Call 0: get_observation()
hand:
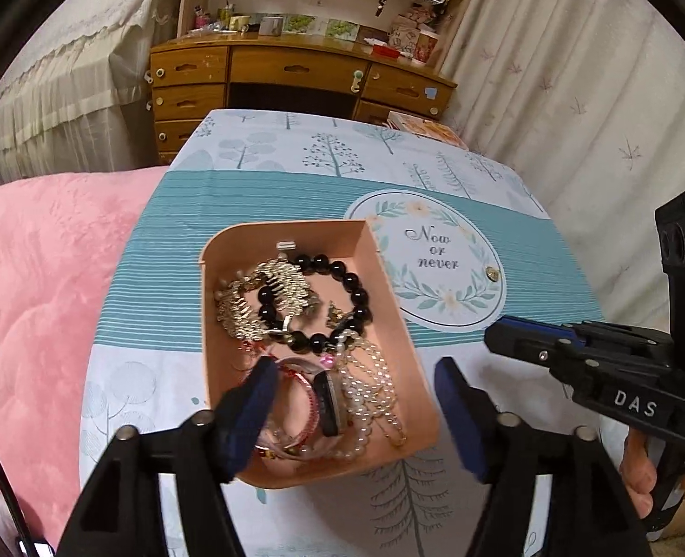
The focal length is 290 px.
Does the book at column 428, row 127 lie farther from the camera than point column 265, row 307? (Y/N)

Y

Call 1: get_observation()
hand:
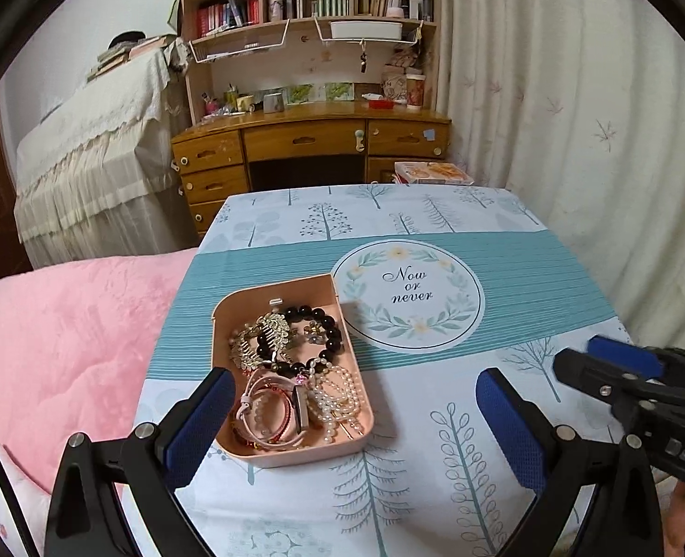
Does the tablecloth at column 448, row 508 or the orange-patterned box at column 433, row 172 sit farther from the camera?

orange-patterned box

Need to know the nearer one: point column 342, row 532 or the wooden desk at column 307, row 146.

point column 342, row 532

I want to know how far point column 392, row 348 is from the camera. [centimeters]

29.1

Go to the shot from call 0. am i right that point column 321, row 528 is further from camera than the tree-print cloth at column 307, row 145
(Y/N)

N

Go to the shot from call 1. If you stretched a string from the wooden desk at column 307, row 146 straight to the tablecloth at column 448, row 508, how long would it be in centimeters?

116.5

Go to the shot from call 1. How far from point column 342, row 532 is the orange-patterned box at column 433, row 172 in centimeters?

100.3

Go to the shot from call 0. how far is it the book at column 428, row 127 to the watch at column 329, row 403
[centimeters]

95.0

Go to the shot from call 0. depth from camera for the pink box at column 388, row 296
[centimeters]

20.2

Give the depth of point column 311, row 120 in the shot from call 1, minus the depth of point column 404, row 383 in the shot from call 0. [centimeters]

80.5

